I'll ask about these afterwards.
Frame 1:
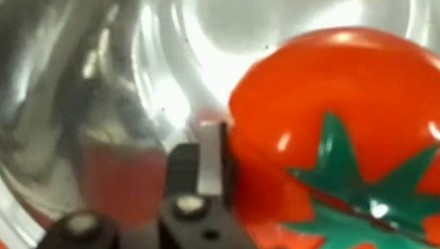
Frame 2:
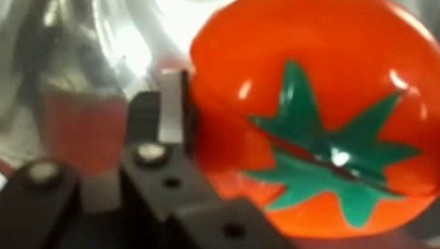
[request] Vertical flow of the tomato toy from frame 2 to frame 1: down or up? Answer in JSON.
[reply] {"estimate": "down"}
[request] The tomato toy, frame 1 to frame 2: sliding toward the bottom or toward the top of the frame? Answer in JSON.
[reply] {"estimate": "toward the top"}
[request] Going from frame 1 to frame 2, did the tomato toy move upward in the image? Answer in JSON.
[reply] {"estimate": "yes"}
